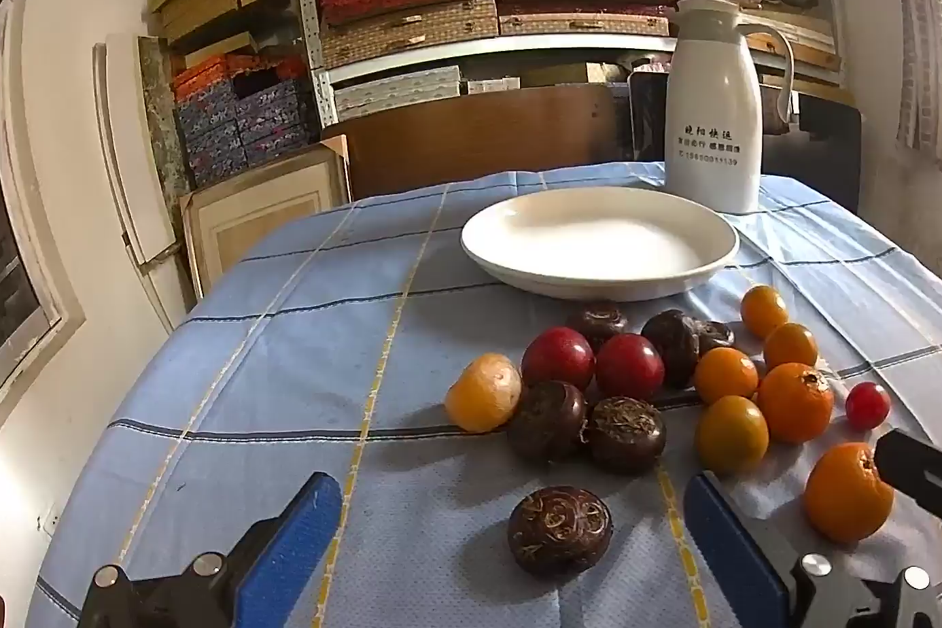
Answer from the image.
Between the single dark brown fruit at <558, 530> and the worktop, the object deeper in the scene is the worktop.
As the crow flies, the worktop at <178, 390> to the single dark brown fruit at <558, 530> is 0.340 meters.
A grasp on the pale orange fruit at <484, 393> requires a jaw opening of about 0.033 meters.
